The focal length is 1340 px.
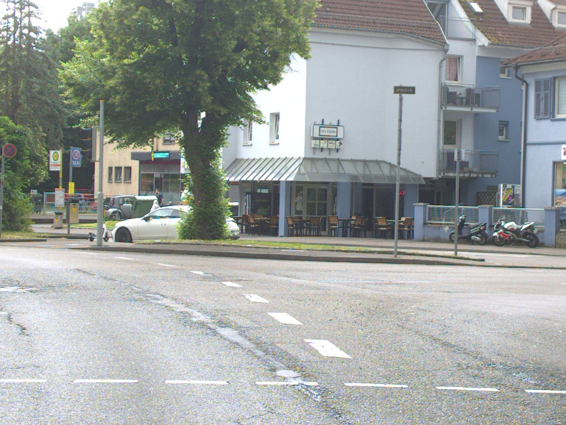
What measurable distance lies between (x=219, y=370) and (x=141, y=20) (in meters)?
24.6

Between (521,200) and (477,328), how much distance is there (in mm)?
38234

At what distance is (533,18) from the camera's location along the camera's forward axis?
62.5 metres

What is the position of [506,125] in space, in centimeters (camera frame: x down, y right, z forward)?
(-395, 1019, 6095)

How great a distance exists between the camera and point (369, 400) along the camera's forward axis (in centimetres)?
987

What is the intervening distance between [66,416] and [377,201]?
188ft

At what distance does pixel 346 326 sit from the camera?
51.2 ft

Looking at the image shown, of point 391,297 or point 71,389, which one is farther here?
point 391,297

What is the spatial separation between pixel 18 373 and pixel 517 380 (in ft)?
13.6

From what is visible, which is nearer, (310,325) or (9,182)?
(310,325)

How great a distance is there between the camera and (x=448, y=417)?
364 inches

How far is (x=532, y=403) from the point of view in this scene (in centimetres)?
1004

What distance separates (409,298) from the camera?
66.5ft

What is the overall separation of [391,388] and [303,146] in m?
47.2

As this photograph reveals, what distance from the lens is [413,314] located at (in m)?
17.4

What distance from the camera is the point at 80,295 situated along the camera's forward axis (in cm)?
1901

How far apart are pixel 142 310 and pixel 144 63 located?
22.6 metres

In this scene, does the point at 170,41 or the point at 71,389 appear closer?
the point at 71,389

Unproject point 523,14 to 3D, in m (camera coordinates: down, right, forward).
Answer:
(-9.09, 11.11, 61.91)

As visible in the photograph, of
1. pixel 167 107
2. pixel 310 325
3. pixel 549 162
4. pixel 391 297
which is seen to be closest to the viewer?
pixel 310 325

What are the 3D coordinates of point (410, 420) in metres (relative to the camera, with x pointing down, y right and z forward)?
(1.41, 0.87, 9.13)

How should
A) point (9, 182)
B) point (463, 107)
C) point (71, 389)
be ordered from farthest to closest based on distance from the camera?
point (463, 107)
point (9, 182)
point (71, 389)

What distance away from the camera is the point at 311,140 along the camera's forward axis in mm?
56845
